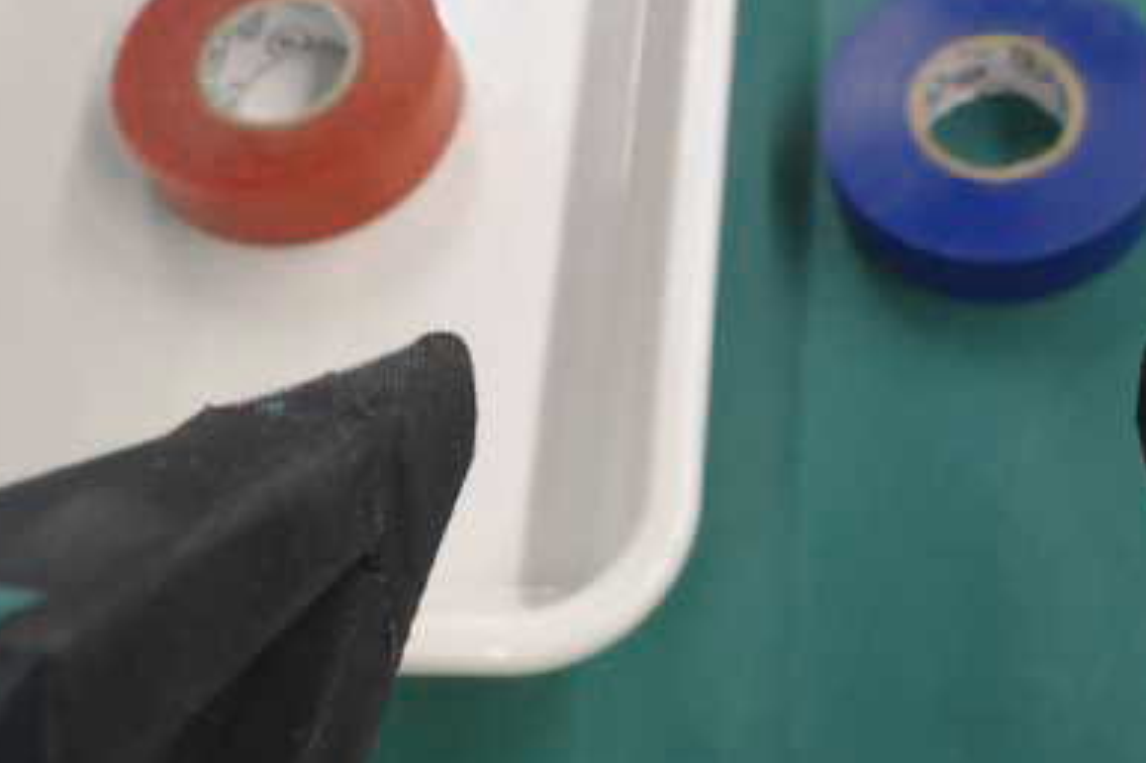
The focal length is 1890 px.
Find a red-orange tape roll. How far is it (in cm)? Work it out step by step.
Pixel: (289, 81)
Edge pixels: (140, 162), (434, 14)
Apparent size = sqrt((434 - 140)^2 + (162 - 14)^2) = 329 px
Physical size ≈ 7.1 cm
Depth = focal length * physical size / apparent size = 1890 * 7.1 / 329 = 40.8 cm
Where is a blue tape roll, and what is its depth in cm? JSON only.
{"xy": [981, 233], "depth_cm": 38.7}
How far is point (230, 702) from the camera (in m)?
0.135
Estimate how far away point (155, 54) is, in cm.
42.2
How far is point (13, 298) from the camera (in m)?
0.422
